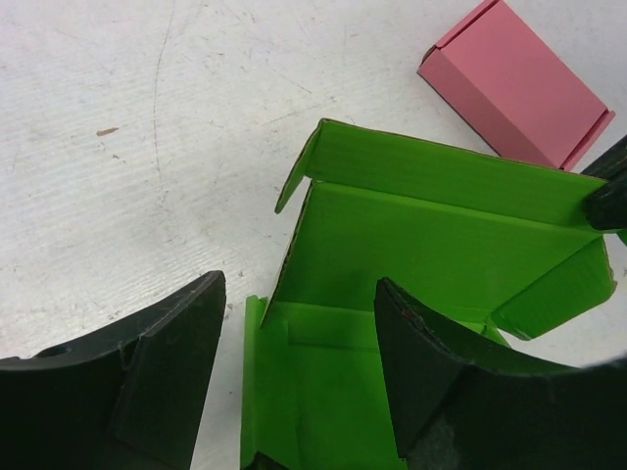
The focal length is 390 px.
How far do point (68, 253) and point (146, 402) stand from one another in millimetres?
161

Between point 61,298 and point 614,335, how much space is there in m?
0.355

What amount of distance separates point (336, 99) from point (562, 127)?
0.163 metres

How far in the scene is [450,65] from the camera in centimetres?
26.6

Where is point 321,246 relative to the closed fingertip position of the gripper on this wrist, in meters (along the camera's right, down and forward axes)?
(0.009, -0.015, -0.004)

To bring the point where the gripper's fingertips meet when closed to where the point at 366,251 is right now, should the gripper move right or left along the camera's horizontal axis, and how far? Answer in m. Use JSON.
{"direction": "right", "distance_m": 0.026}

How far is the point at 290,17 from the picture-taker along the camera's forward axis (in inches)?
10.88

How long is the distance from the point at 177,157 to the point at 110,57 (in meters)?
0.079

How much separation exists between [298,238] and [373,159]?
0.143ft

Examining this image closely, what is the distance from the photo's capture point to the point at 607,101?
0.325 m

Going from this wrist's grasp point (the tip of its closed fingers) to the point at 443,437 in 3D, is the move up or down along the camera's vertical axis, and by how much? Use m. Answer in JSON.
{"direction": "down", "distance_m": 0.020}

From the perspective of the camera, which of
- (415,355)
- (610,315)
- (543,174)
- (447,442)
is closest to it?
(447,442)

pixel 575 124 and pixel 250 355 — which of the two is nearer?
pixel 250 355

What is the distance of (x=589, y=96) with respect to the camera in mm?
285

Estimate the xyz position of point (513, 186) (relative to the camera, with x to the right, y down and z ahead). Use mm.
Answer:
(64, -17, 122)

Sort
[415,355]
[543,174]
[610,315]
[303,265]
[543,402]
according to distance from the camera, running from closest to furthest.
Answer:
[543,402] → [415,355] → [543,174] → [303,265] → [610,315]

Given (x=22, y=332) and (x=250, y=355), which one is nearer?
(x=250, y=355)

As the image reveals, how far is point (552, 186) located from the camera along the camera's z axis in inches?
4.81

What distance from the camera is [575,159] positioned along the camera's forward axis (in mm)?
268

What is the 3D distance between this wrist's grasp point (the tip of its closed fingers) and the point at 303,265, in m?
0.009

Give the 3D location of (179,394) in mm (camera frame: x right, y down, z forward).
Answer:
(-35, 41, 101)

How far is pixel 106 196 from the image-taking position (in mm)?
219

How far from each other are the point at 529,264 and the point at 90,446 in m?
0.157

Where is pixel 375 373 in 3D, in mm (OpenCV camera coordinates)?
(30, 63, 181)

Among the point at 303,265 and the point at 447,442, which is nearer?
the point at 447,442

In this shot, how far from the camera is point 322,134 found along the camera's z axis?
106 millimetres

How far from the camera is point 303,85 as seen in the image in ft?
0.867
